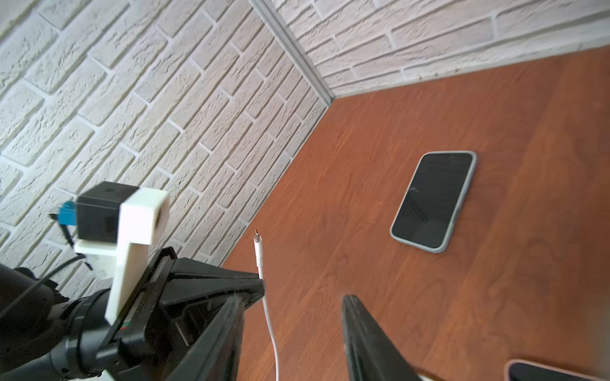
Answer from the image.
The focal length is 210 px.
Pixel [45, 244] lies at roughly 19.5 in from the camera.
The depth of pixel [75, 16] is 17.6 in.
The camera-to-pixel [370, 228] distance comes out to 14.5 in.
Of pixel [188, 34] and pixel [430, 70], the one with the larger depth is pixel [188, 34].
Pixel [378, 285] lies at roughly 12.1 in from the camera.
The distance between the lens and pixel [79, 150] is 19.4 in.
